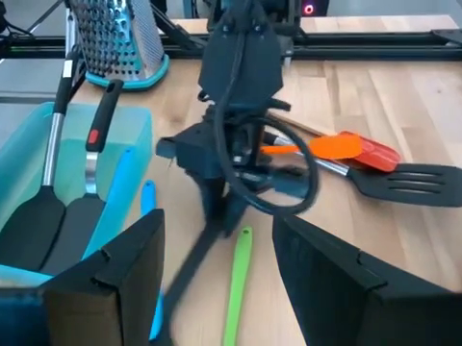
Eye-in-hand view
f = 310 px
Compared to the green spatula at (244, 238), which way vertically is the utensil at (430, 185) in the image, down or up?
up

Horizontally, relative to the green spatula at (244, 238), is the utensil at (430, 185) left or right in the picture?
right

